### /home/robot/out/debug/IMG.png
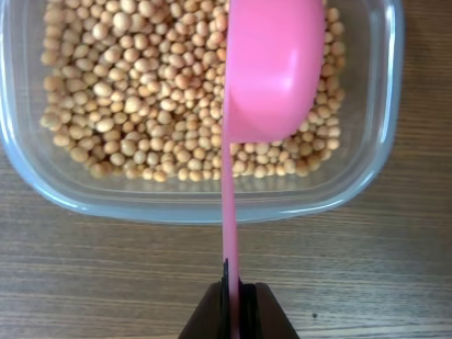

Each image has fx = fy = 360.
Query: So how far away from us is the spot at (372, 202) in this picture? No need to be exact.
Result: 230 millimetres.
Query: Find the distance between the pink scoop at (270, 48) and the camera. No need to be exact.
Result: 103 millimetres.
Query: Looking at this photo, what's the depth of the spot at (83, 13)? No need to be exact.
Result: 161 millimetres.
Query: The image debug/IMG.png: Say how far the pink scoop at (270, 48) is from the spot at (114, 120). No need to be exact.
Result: 100 millimetres.
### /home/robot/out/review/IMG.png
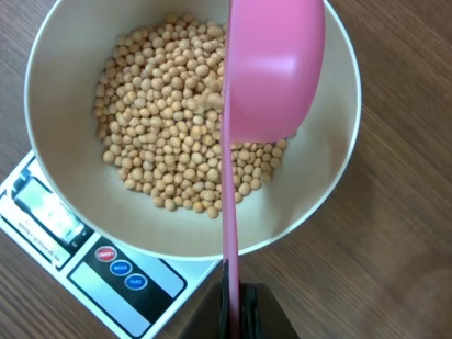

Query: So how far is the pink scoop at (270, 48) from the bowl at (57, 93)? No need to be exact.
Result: 141 millimetres.
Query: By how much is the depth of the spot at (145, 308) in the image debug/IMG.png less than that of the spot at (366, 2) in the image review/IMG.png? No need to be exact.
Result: 65 millimetres.
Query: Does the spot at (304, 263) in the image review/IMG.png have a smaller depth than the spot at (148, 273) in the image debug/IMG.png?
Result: No.
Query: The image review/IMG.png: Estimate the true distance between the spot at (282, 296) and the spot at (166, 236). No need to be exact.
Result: 121 millimetres.
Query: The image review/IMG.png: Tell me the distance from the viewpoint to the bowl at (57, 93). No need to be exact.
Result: 196 millimetres.
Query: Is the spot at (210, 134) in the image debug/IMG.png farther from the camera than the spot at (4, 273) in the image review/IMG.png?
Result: No.
